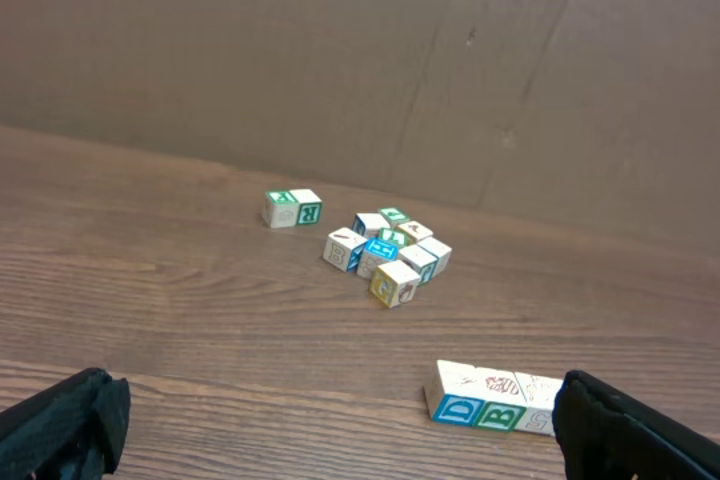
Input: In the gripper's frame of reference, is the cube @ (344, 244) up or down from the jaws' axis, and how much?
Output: Down by 119 mm
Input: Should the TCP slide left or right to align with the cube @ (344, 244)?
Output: right
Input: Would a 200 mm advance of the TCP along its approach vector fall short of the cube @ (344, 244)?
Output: Yes
